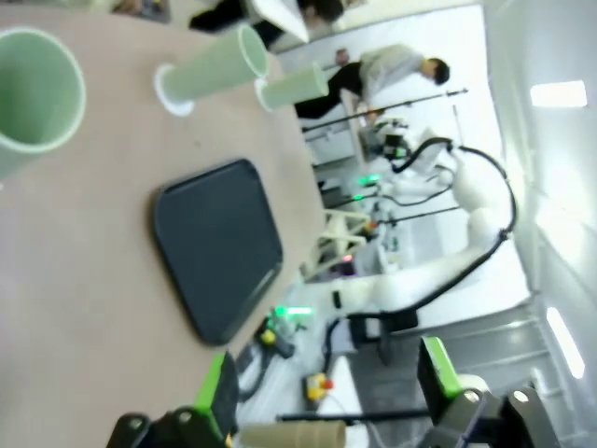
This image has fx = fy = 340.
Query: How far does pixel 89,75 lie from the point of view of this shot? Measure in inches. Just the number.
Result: 13.8
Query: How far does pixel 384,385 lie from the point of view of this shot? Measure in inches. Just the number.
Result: 143.6
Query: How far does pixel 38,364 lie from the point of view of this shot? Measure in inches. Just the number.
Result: 9.5
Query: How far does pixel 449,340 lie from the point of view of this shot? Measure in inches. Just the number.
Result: 151.7
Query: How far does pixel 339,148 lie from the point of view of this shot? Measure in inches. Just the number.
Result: 120.9
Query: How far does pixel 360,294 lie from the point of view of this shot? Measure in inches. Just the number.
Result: 39.4
